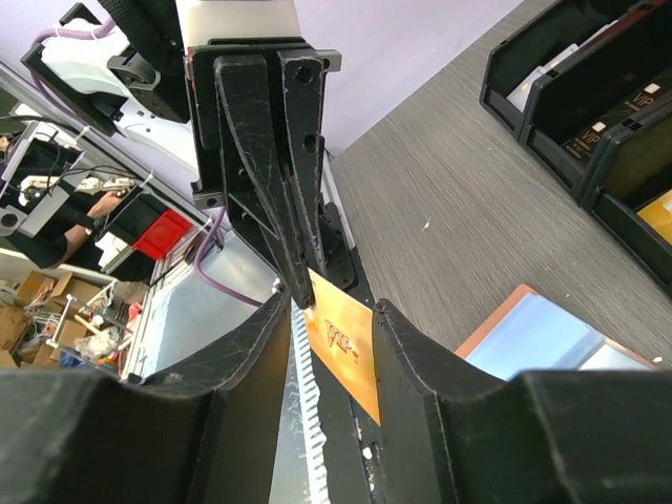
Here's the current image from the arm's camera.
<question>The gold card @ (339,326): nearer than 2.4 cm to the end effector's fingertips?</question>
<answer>No</answer>
